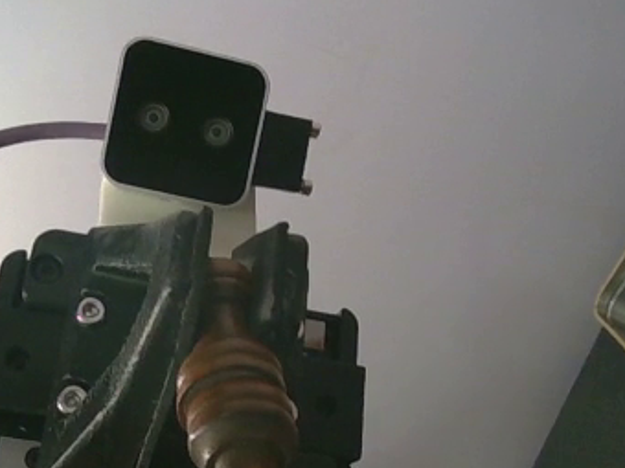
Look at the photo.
Compute the depth of the surface at column 620, row 395 in camera coordinates.
(a) 568 mm (b) 328 mm (c) 110 mm (d) 190 mm
Answer:
(a) 568 mm
How far away from the viewer does the surface at column 83, row 336 sit?
(a) 313 mm (b) 161 mm
Answer:
(b) 161 mm
Estimate the true distance between the surface at column 83, row 336 and the surface at column 52, row 257.
(a) 29 mm (b) 18 mm
Answer:
(a) 29 mm
Given the surface at column 425, row 252 and the surface at column 252, row 169, return the one farther from the camera.
(a) the surface at column 252, row 169 (b) the surface at column 425, row 252
Answer:
(b) the surface at column 425, row 252
Give me the range from the camera to the surface at column 590, row 439.
(a) 576 mm (b) 1782 mm (c) 1013 mm
Answer:
(a) 576 mm
